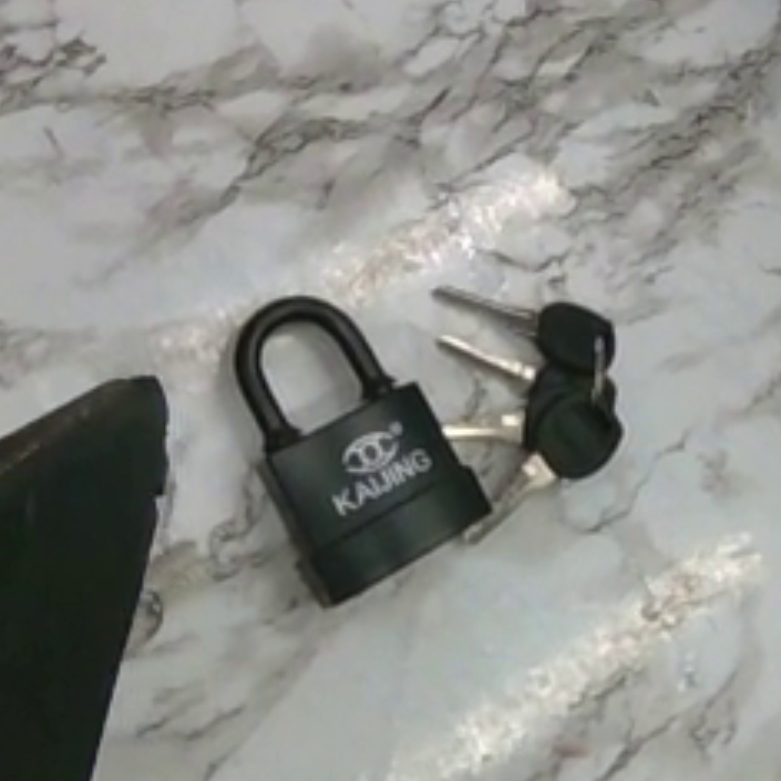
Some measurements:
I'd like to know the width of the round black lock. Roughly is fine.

5 cm

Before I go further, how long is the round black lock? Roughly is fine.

9 cm

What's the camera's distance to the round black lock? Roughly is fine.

38 cm

